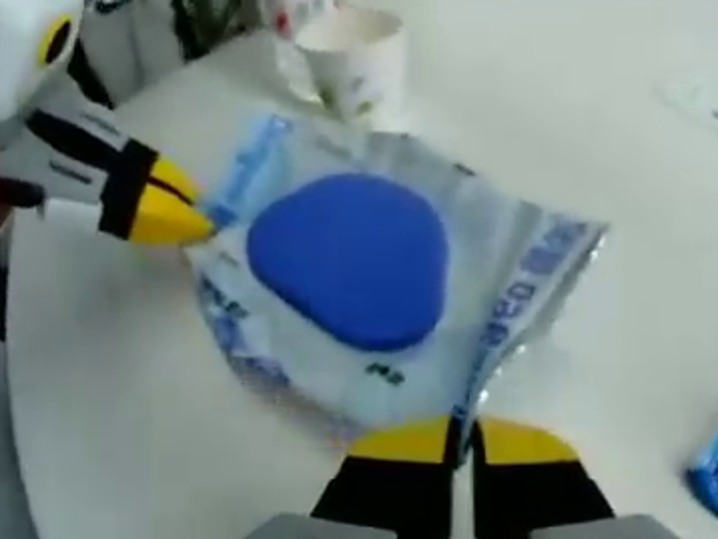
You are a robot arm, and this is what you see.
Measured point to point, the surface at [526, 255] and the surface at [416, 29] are 14.5 inches apart.
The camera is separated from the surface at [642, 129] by 9.9 inches.
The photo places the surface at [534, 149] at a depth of 10.3 inches.
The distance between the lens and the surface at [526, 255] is 5.8 inches.
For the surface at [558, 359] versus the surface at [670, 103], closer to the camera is the surface at [558, 359].
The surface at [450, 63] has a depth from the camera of 13.8 inches.
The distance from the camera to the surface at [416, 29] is 16.1 inches.
